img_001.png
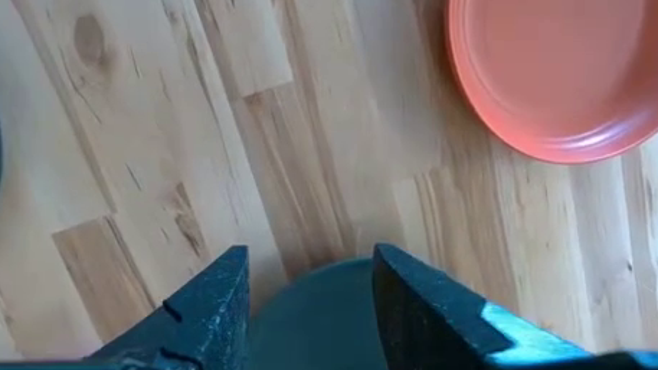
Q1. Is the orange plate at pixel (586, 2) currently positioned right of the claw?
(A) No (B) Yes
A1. B

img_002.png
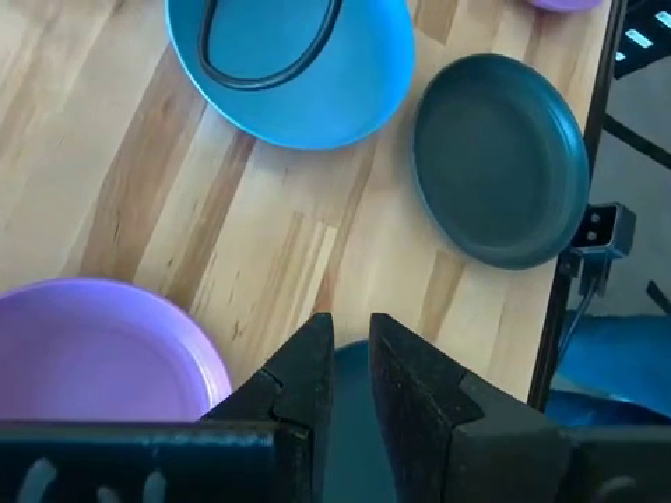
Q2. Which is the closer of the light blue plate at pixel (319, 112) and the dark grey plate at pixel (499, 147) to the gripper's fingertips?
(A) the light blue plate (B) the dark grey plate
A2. A

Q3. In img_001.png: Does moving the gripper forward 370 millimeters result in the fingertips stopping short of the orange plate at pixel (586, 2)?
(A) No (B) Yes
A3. A

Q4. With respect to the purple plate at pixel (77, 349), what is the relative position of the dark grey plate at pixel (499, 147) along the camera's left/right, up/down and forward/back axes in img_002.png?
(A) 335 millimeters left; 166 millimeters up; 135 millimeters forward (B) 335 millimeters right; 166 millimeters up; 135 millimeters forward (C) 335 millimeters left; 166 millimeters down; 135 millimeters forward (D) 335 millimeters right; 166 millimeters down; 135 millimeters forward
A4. B

